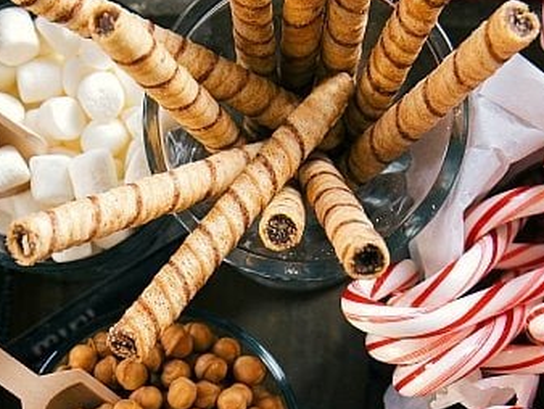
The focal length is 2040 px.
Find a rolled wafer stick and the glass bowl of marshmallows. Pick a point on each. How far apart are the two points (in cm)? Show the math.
Rolled wafer stick: pixel (229, 219), depth: about 66.6 cm
Glass bowl of marshmallows: pixel (50, 110), depth: about 76.6 cm
Difference across the image: about 8.4 cm
Depth difference = 76.6 - 66.6 = 10.0 cm
Straight-line distance = sqrt(difference across the image^2 + depth difference^2) = sqrt(8.4^2 + 10.0^2) = 13.1 cm
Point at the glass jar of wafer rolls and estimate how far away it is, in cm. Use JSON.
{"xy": [379, 195], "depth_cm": 74.8}
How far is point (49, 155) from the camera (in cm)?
76.4
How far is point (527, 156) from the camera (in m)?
0.744
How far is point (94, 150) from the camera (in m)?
0.758
